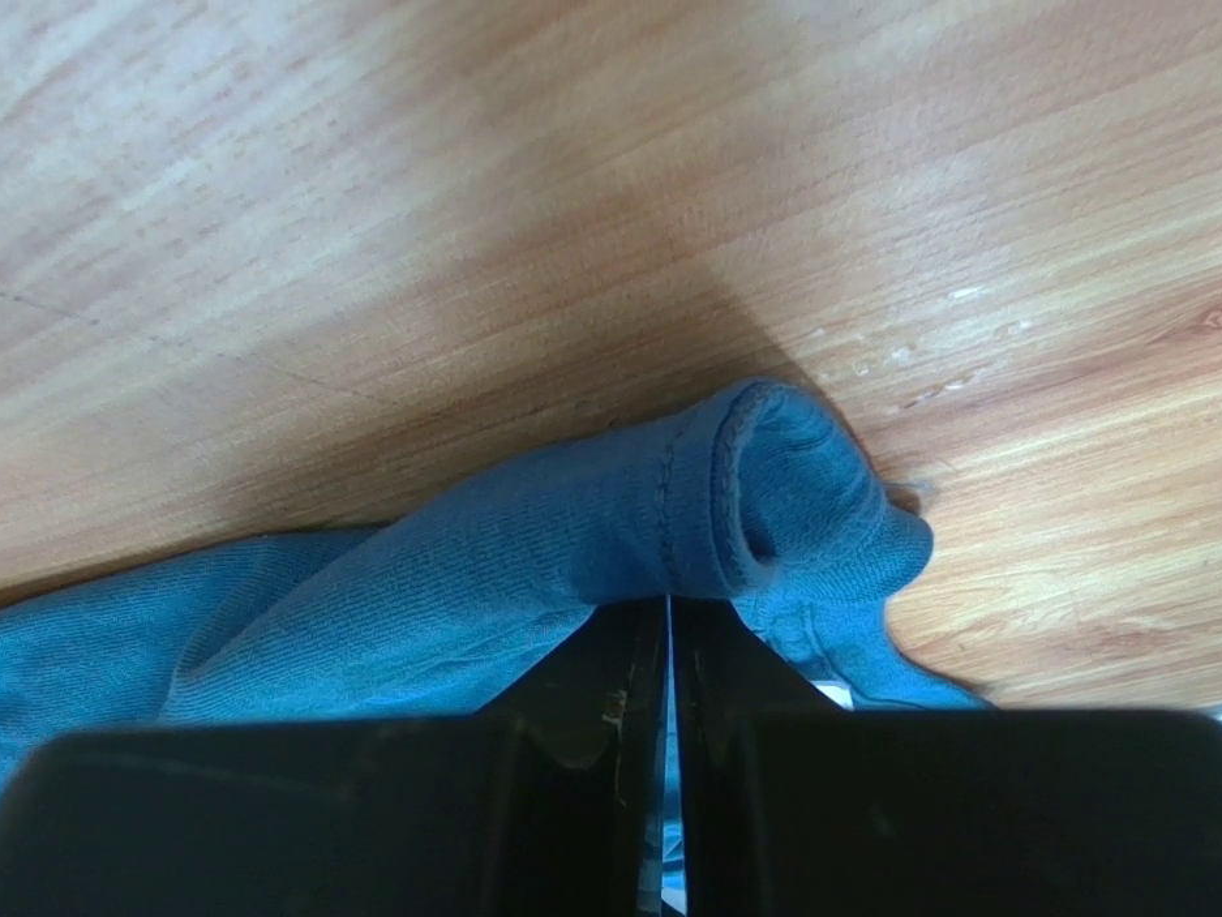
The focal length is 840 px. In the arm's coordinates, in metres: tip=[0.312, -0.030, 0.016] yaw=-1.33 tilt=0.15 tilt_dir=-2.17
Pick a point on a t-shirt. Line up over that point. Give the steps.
T-shirt: at (438, 588)
Where the gripper would land: (669, 551)
Gap right in the picture ≈ -0.034 m
Gap up in the picture ≈ 0.027 m (measured parallel to the ground, though from here the point appears below the landing spot)
Picture right, in the arm's axes = (cos(yaw), sin(yaw)) = (cos(-1.33), sin(-1.33)) = (0.238, -0.971)
Picture up, in the arm's axes = (-sin(yaw), cos(yaw)) = (0.971, 0.238)
Move = gap right × picture right + gap up × picture up = -0.034 × (0.238, -0.971) + 0.027 × (0.971, 0.238) = (0.018, 0.039) m
Target = tip + move = (0.312, -0.030) + (0.018, 0.039) = (0.330, 0.009) m
Length of the move = √(0.018² + 0.039²) = 0.043 m
Lined up before the move (within 0.02 m)? 0.043 ≥ 0.02, so no
